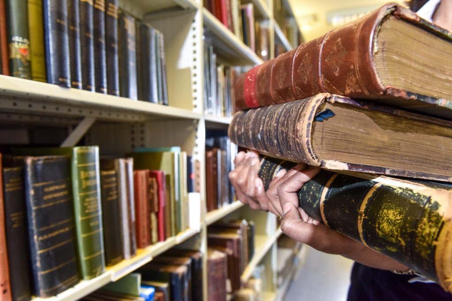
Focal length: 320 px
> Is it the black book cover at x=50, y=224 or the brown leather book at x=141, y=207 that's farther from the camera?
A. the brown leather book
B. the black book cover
A. the brown leather book
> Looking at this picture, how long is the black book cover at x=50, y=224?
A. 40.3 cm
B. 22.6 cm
B. 22.6 cm
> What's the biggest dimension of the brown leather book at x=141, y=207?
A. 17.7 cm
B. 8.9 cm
A. 17.7 cm
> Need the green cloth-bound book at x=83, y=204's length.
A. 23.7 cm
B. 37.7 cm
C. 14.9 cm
A. 23.7 cm
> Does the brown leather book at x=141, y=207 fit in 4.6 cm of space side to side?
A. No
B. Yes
B. Yes
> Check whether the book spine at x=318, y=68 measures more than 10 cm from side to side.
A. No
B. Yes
A. No
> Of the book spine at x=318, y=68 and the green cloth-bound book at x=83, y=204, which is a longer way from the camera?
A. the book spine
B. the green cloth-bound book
B. the green cloth-bound book
